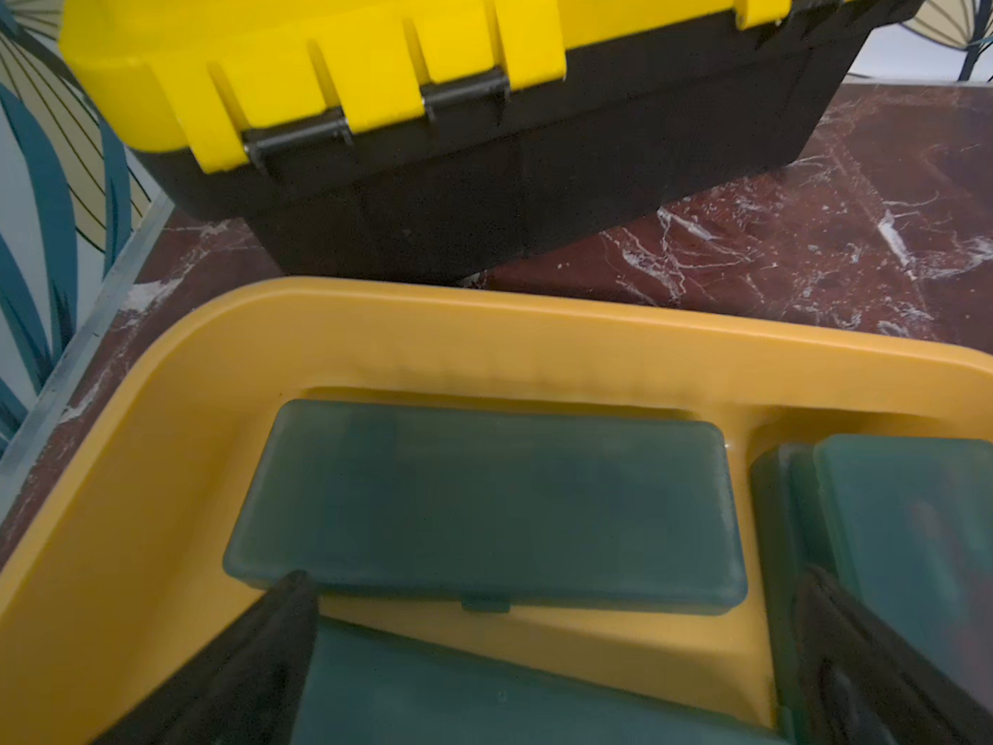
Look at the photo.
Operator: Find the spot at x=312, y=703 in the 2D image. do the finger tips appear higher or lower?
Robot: Higher
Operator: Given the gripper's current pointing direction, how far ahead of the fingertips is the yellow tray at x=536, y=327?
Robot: Around 10.8cm
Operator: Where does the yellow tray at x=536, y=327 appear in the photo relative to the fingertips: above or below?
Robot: Above
